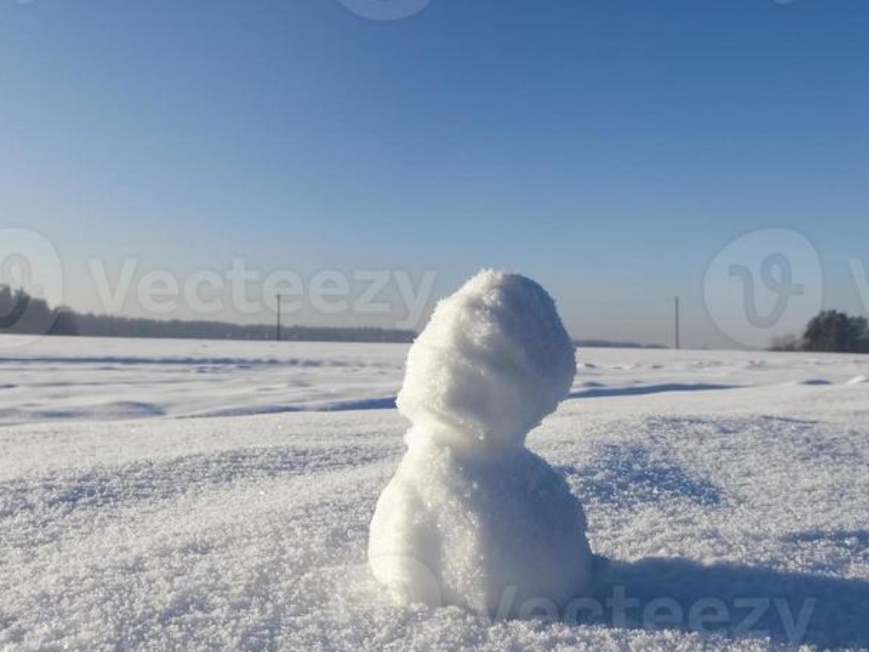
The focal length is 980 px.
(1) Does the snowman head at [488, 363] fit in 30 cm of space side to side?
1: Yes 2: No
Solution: 1
